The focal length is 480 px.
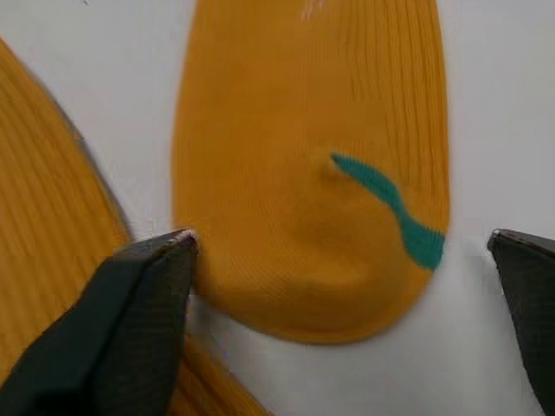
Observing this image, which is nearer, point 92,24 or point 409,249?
point 409,249

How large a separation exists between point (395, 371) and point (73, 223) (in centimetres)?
7.8

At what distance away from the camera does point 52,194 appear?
0.112 metres

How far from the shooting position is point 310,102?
120mm

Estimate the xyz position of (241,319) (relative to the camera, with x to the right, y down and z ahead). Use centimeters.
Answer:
(-0.8, 2.4, 10.2)

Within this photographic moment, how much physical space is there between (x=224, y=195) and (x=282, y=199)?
0.016m

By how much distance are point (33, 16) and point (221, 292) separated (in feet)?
0.343

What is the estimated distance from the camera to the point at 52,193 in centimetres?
11.2

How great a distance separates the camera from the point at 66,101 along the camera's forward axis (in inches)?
5.10

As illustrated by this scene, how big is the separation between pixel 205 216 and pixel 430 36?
0.089 metres

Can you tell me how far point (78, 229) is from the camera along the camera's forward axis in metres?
0.108

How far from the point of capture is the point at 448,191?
0.118 metres

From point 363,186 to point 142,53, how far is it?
78 millimetres

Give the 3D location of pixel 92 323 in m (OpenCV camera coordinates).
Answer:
(-0.025, 0.015, 0.065)

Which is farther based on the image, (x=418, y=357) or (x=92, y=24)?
(x=92, y=24)

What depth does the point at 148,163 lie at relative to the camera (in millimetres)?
121

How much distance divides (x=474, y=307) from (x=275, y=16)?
0.098 m

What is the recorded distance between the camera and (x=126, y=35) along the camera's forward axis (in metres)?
0.140

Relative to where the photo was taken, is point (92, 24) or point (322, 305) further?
point (92, 24)

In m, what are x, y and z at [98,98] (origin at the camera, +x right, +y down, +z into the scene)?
(-0.048, -0.030, 0.130)

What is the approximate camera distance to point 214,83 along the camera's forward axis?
0.129 m
